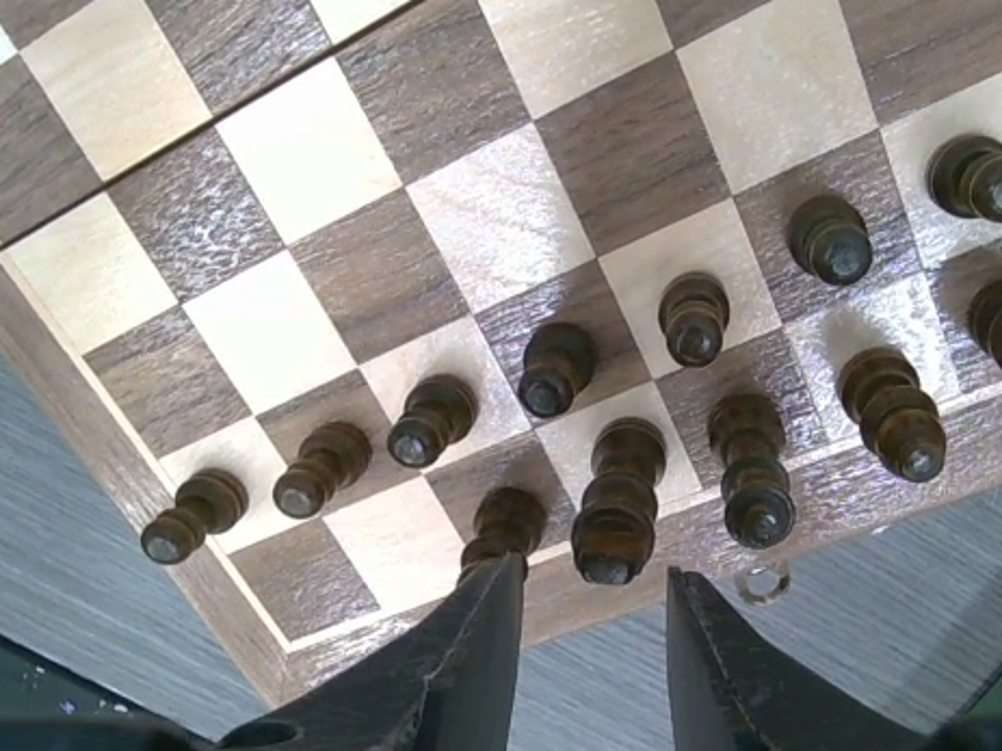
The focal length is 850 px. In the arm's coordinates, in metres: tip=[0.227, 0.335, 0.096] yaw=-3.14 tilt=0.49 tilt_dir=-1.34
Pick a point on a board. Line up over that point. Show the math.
Board: at (537, 148)
Where the gripper would land: (590, 584)
Error right in the picture ≈ -0.018 m
Error up in the picture ≈ 0.071 m
Picture right, in the arm's axes = (cos(yaw), sin(yaw)) = (cos(-3.14), sin(-3.14)) = (-1.000, -0.002)
Picture up, in the arm's axes = (-sin(yaw), cos(yaw)) = (0.002, -1.000)
Move = error right * picture right + error up * picture up = -0.018 * (-1.000, -0.002) + 0.071 * (0.002, -1.000) = (0.018, -0.071) m
Goal = tip + move = (0.227, 0.335) + (0.018, -0.071) = (0.245, 0.264) m
Length of the move = sqrt(0.018^2 + (-0.071)^2) = 0.073 m
Lined up before the move (within 0.02 m)? 0.073 >= 0.02, so no
